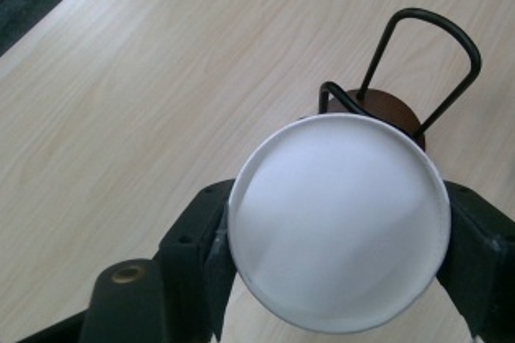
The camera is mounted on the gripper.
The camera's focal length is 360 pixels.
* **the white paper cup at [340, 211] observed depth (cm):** 9
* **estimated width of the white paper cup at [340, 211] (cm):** 5
